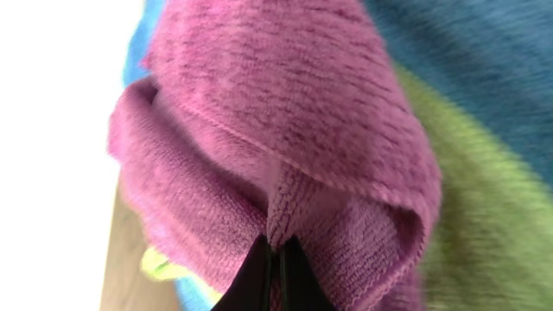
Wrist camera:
> What's the range from the camera to the spot at (314, 77) (millimetres)?
Close to 90 mm.
> distance the spot at (461, 197) and the spot at (532, 66)
Use millimetres.
Approximately 37 mm.
> The spot at (314, 77) is how far from the spot at (117, 294) (millimetres)?
Around 535 mm.
> Could you estimate how far the spot at (532, 66) is from the camera (millimetres)?
About 67 mm.
> Depth estimate for the spot at (34, 249), please. Use millimetres.
443 mm or so.
> Give me the depth of the spot at (24, 233). Use millimetres.
About 416 mm from the camera.
> Of the spot at (117, 294) and the spot at (461, 197), which is a longer way from the camera?
The spot at (117, 294) is further away.
> Tell me how far into the scene the spot at (99, 172) sits, measured from the camera. Use millimetres.
413 mm from the camera.
